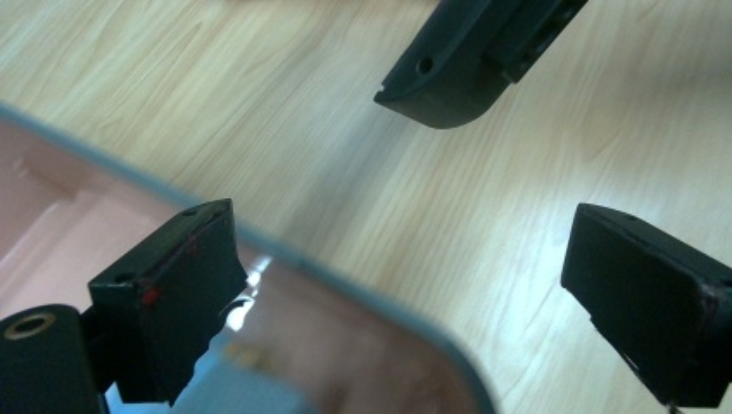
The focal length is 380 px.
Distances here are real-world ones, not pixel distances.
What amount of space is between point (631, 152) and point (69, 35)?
0.399 meters

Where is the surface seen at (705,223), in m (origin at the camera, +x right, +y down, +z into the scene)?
(0.192, 0.009, 0.210)

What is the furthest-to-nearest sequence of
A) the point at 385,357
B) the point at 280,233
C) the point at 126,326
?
the point at 280,233
the point at 385,357
the point at 126,326

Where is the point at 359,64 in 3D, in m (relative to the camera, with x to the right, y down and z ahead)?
(-0.004, -0.098, 0.258)

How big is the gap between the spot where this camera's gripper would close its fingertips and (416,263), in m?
0.099

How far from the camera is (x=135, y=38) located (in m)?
0.275

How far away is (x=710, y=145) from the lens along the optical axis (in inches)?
8.94

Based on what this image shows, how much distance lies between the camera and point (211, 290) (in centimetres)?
8.3

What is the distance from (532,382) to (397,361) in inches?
2.65

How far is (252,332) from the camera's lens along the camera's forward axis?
195mm

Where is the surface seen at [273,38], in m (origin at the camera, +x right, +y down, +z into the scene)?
(-0.067, -0.122, 0.269)

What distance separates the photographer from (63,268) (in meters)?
0.210

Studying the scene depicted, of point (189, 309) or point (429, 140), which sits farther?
point (429, 140)

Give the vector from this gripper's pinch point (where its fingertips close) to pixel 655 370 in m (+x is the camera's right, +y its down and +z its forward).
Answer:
(0.045, 0.023, -0.044)

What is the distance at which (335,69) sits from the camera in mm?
257

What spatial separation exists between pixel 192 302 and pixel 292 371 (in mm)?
129

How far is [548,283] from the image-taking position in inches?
7.93

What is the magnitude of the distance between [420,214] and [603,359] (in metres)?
0.118

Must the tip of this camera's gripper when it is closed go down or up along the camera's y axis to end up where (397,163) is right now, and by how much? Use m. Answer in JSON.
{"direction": "up", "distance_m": 0.035}

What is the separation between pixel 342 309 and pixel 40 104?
0.253 metres

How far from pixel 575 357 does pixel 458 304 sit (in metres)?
0.063

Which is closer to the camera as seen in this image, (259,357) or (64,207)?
(259,357)

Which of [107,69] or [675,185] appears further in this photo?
[107,69]

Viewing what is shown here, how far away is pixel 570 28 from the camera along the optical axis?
26.3 cm

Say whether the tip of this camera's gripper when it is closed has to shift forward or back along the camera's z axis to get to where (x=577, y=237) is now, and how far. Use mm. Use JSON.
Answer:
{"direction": "back", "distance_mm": 22}

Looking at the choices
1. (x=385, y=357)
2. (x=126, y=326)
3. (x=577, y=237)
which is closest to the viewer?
(x=126, y=326)

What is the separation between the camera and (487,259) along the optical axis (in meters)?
0.207
